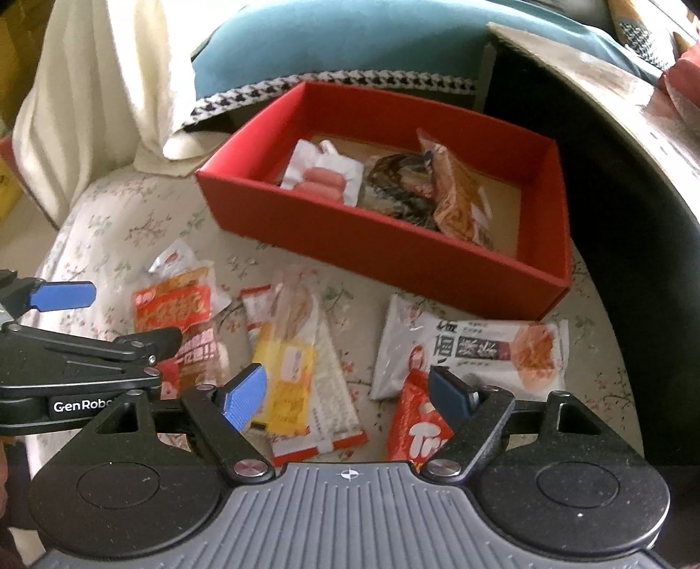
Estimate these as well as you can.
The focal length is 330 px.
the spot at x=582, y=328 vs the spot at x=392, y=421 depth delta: 3.5 centimetres
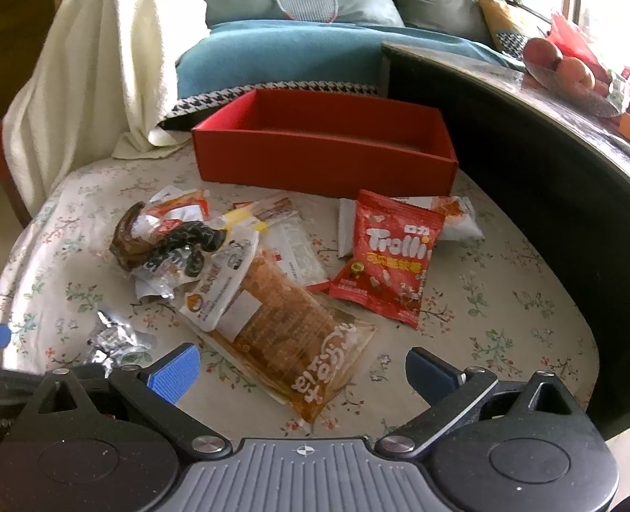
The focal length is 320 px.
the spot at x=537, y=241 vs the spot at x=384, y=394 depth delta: 9.6 centimetres
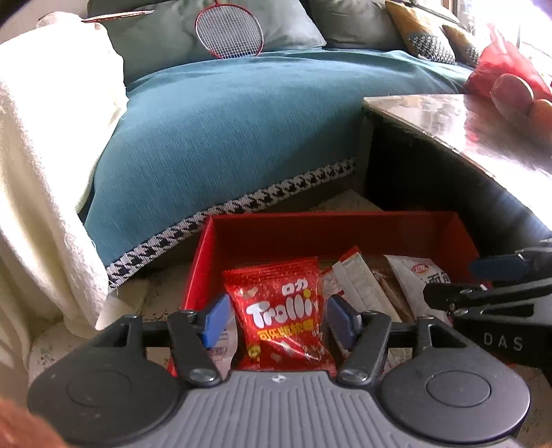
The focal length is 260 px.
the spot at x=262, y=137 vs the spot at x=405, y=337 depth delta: 15.8 centimetres
